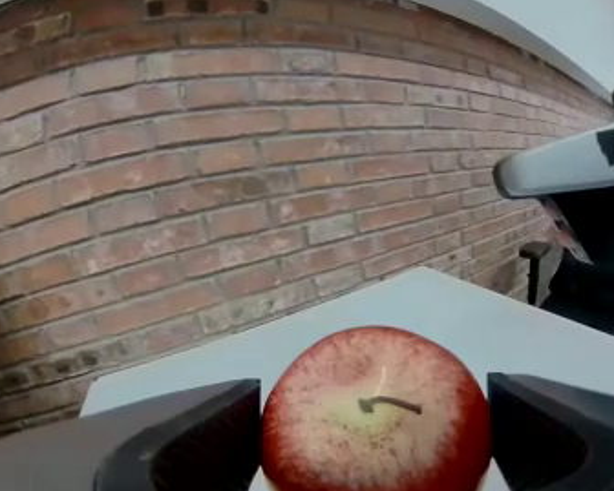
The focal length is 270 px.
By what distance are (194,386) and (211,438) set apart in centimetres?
40.6

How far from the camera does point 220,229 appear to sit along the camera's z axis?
19.70 inches

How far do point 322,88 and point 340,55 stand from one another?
3.47 inches

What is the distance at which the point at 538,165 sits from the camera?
110mm

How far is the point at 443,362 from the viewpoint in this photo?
0.084m

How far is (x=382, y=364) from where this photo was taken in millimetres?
88

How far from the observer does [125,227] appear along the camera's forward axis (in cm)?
44.3

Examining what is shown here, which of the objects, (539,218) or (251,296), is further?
(539,218)

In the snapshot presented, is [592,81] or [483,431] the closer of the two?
[483,431]

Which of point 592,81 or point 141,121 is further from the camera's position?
point 592,81

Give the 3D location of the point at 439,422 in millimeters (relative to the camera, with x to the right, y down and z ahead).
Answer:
(39, 56, 69)

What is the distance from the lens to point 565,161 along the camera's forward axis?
9.8 cm

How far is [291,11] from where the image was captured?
45.6 centimetres

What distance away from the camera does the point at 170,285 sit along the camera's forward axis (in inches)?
19.07

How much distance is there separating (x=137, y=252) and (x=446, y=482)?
0.517 meters

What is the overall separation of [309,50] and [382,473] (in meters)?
0.618

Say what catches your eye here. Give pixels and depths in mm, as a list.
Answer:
- brick wall (159, 139): 438 mm
- apple (377, 431): 72 mm

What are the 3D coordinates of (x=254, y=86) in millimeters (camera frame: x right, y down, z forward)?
(-103, -284, 472)
